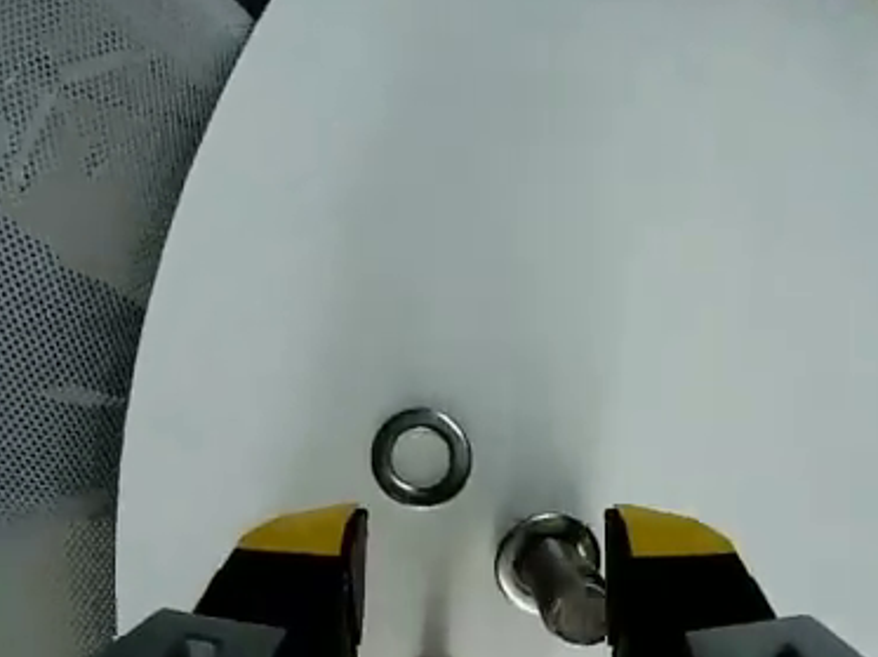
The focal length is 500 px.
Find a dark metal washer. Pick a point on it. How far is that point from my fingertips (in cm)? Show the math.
Where the fingertips would meet: at (505, 498), depth: about 12.8 cm
Dark metal washer: at (413, 420), depth: about 17.9 cm
Ahead = object depth - fingertip depth = 17.9 - 12.8 = 5.1 cm
Right of the fingertips: about -3.0 cm
Down from the fingertips: about -0.9 cm
Straight-line distance = sqrt(ahead^2 + right^2 + down^2) = sqrt(5.1^2 + (-3.0)^2 + (-0.9)^2) = 6.0 cm
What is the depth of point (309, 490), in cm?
17.3
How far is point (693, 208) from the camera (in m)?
0.205
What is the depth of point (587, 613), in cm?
9.9
